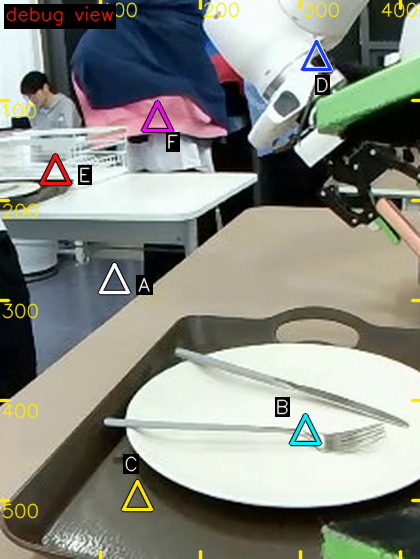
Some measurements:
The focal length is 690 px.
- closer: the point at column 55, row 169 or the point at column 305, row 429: point at column 305, row 429
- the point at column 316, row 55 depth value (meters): 0.743
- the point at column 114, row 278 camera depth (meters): 3.796
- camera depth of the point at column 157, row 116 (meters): 2.247
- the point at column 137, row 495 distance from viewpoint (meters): 0.448
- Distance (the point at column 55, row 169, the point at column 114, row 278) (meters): 1.793
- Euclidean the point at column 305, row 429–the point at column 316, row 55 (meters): 0.439
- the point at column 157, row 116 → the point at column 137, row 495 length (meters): 1.932
